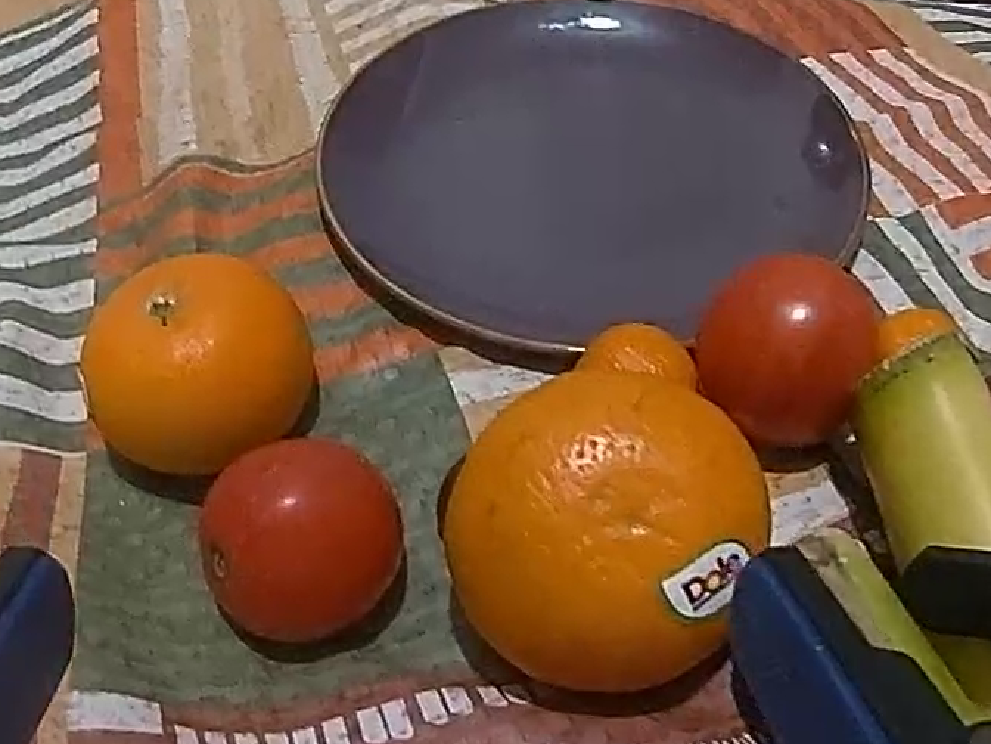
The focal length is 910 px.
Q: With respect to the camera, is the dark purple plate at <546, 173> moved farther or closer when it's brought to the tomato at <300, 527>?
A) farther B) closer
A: B
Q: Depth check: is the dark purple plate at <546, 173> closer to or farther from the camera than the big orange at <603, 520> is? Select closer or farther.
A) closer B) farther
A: B
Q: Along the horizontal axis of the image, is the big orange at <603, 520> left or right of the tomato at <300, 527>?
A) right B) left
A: A
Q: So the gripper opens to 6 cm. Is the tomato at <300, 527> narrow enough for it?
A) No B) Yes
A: B
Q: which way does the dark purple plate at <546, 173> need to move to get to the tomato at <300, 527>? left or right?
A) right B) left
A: B
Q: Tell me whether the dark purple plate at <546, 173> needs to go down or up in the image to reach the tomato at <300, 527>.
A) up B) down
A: B
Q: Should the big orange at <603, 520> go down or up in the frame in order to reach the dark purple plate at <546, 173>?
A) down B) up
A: B
